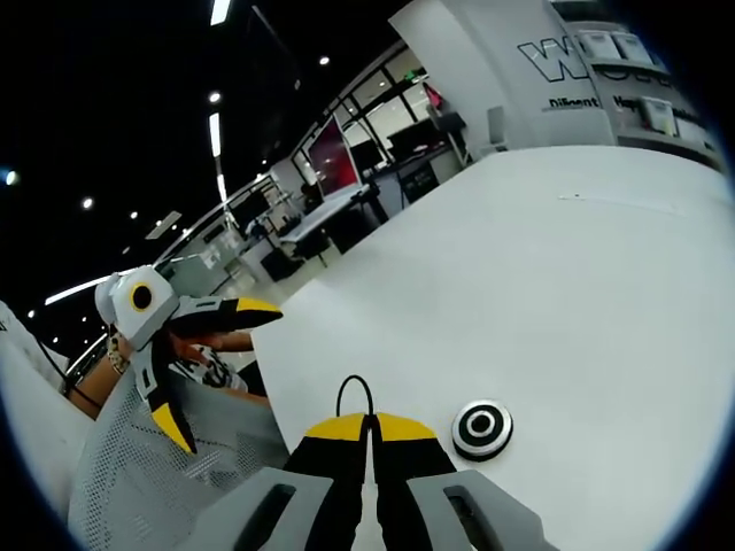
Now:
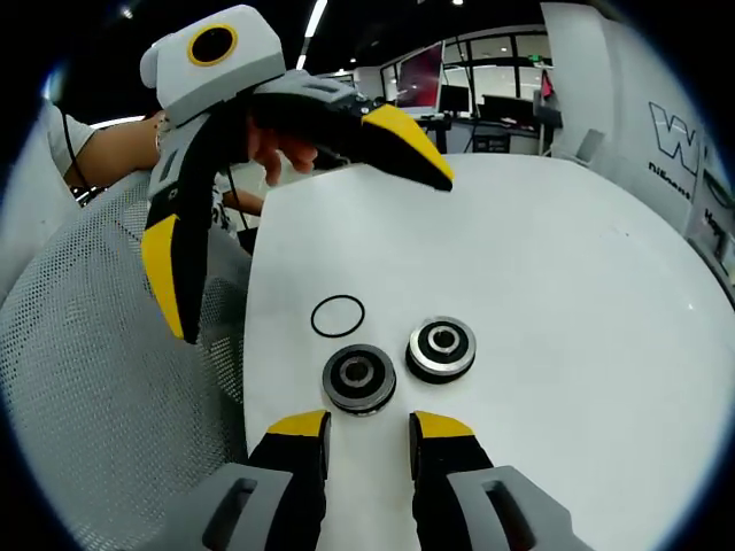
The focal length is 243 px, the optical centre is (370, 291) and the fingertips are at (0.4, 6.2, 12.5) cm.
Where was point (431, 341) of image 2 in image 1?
[470, 430]
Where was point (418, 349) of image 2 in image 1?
[464, 441]
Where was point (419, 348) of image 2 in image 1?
[465, 440]
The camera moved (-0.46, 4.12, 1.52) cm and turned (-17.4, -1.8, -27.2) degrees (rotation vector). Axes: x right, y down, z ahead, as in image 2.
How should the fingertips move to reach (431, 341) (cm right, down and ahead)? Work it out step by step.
In image 1: (470, 430)
Lens distortion: too large to triangulate
Estimated depth ≈ 13.9 cm
Right of the camera ≈ 3.6 cm
Down from the camera ≈ 3.0 cm
Offset = (right, down, depth) − fingertips = (3.6, 3.0, 13.9) − (0.4, 6.2, 12.5) = (3.2, -3.2, 1.4) cm
Between the fingers? no
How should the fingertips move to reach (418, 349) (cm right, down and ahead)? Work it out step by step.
In image 1: (464, 441)
Lens distortion: too large to triangulate
Estimated depth ≈ 13.9 cm
Right of the camera = (x − centre x) × depth ÷ focal length = (418 − 370) × 13.9 ÷ 243 = 2.7 cm
Down from the camera = (y − centre y) × depth ÷ focal length = (349 − 291) × 13.9 ÷ 243 = 3.3 cm
Offset = (right, down, depth) − fingertips = (2.7, 3.3, 13.9) − (0.4, 6.2, 12.5) = (2.3, -2.9, 1.4) cm
Between the fingers? no
